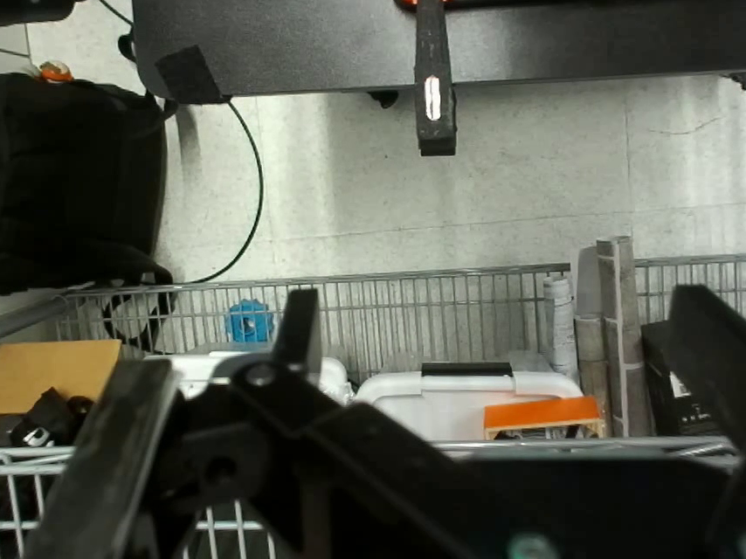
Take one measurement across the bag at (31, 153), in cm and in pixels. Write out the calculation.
True size: about 27.3 cm
Endpoints: (29, 288), (33, 77)
Apparent size = sqrt((33 - 29)^2 + (288 - 77)^2) = 211 px
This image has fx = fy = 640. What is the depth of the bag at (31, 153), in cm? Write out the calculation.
Depth = focal length * true size / apparent size = 640 * 27.3 / 211 = 82.8 cm
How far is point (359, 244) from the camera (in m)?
1.131
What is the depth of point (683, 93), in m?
1.005
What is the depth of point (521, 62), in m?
0.315
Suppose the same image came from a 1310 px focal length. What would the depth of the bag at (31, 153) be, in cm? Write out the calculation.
Depth = focal length * true size / apparent size = 1310 * 27.3 / 211 = 169.5 cm
